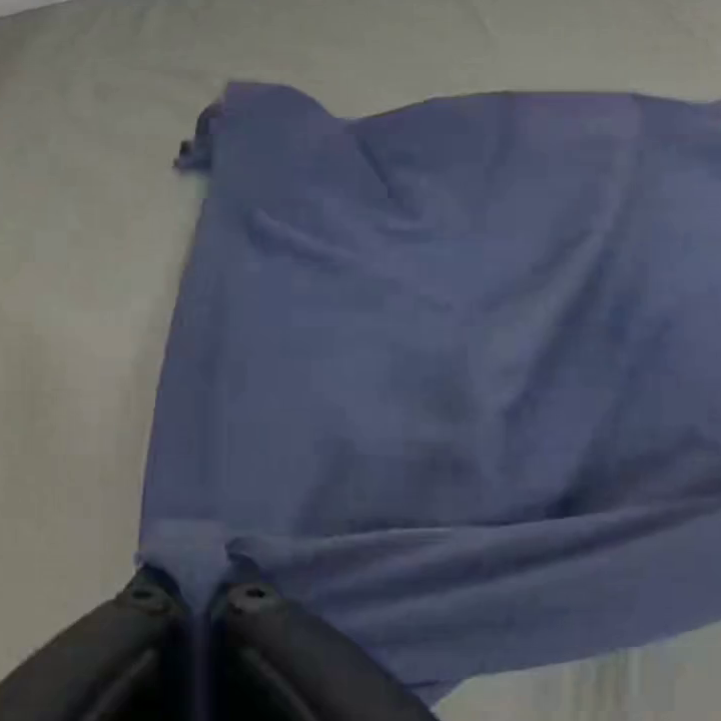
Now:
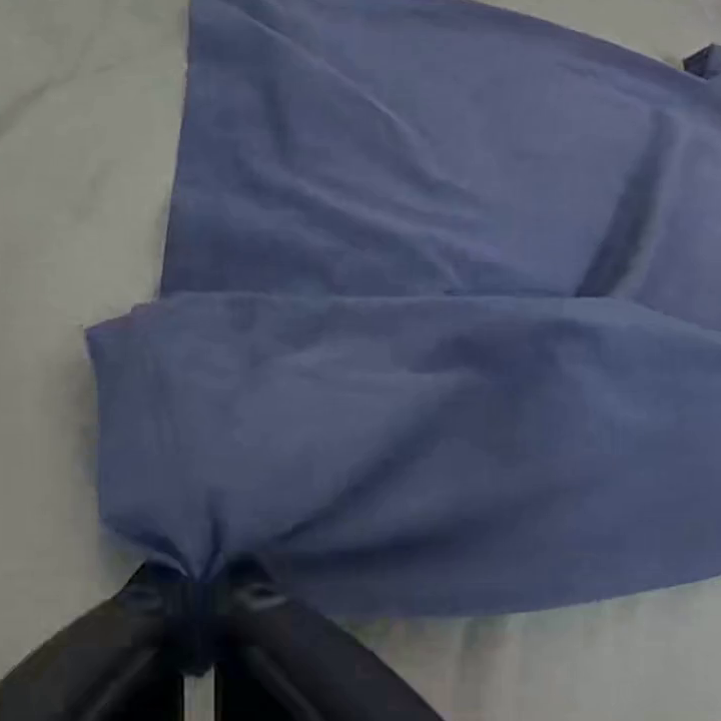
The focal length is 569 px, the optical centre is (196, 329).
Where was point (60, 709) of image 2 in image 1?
on the gripper
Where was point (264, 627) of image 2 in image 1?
on the gripper
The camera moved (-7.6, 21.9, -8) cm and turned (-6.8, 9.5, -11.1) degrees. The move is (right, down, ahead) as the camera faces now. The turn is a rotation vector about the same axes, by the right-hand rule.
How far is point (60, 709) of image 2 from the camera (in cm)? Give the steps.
Same point in image 1: it moves with the camera, so can't triangulate
Depth ≈ 6.1 cm
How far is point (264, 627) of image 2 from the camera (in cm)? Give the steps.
Same point in image 1: it moves with the camera, so can't triangulate
Depth ≈ 7.9 cm
